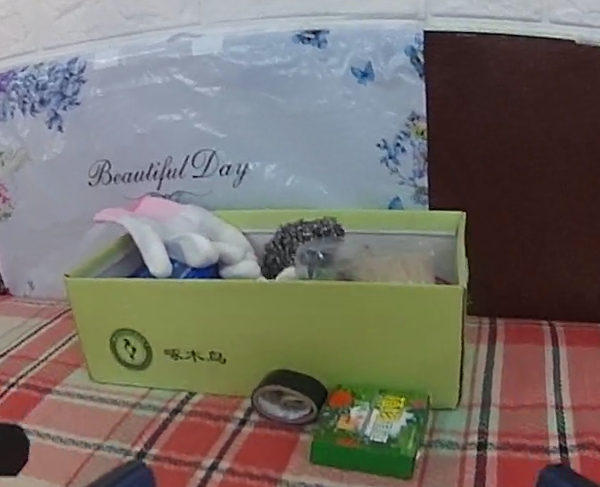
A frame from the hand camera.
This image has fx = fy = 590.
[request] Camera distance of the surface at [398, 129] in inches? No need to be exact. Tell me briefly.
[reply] From where the picture was taken, the surface at [398, 129] is about 19 inches away.
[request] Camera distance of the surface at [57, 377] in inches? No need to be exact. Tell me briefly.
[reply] From where the picture was taken, the surface at [57, 377] is about 17 inches away.
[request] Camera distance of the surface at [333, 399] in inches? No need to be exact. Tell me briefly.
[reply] From where the picture was taken, the surface at [333, 399] is about 14 inches away.
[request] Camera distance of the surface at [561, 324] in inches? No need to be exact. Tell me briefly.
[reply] From where the picture was taken, the surface at [561, 324] is about 18 inches away.
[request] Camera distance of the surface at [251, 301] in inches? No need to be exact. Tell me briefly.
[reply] From where the picture was taken, the surface at [251, 301] is about 15 inches away.
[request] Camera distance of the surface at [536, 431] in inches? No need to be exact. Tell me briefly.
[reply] From where the picture was taken, the surface at [536, 431] is about 13 inches away.
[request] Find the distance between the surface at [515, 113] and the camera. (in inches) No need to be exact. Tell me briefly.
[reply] The camera sees the surface at [515, 113] at a depth of 18 inches.
